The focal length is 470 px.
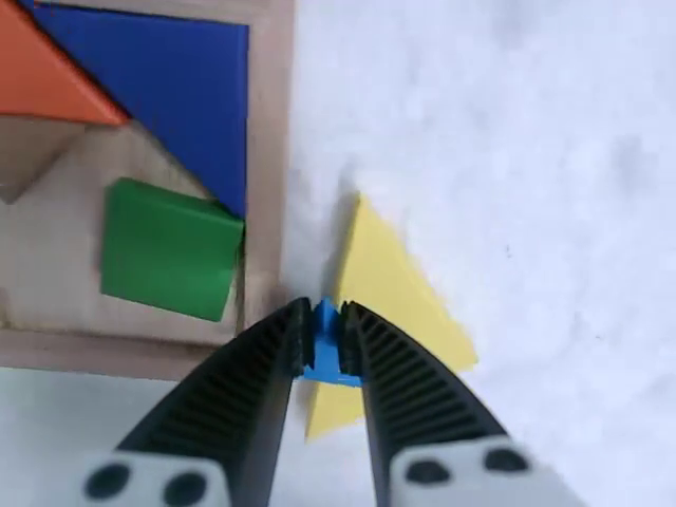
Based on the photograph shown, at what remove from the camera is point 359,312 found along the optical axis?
0.123 meters

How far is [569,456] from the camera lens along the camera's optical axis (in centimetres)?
17.8

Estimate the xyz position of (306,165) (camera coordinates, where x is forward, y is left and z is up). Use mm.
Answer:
(126, 11, 23)

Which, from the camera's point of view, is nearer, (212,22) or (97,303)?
(212,22)

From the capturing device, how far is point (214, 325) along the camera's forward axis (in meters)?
0.151

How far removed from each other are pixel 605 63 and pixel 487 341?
85 millimetres

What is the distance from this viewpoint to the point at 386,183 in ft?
0.419

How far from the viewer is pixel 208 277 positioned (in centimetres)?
13.2

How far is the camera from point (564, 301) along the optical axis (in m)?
0.144

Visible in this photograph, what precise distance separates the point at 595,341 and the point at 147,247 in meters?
0.137

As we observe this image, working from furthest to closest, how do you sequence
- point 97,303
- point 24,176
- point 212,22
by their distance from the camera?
1. point 97,303
2. point 24,176
3. point 212,22

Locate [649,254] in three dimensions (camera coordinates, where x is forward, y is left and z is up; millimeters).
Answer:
(136, -85, 0)

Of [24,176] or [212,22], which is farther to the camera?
[24,176]

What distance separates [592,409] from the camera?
166 millimetres

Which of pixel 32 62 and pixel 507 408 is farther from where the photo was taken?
pixel 507 408

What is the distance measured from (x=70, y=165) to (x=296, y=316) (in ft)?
0.238

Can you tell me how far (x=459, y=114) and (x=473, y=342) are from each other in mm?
73

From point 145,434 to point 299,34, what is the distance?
0.295 feet

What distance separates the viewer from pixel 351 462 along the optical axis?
7.27 inches

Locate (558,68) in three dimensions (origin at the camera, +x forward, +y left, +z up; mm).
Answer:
(113, -49, 44)

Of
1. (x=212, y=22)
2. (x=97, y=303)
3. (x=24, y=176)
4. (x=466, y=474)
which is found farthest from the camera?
(x=97, y=303)

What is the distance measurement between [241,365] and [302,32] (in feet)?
0.252

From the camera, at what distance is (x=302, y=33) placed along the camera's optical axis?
0.111m
